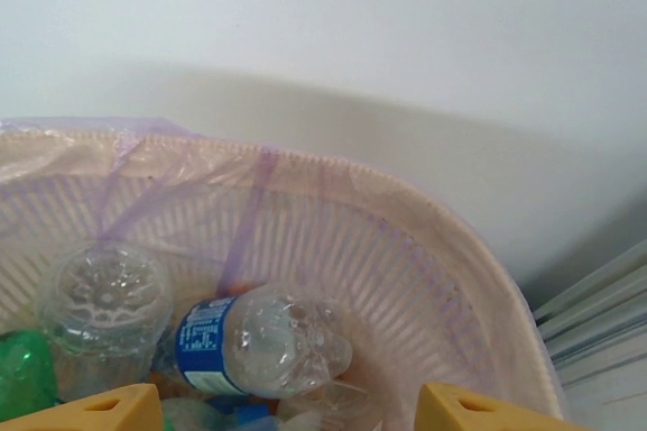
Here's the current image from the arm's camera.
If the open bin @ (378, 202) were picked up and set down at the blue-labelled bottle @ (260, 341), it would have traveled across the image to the left.
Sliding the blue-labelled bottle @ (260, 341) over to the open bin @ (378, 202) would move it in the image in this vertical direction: up.
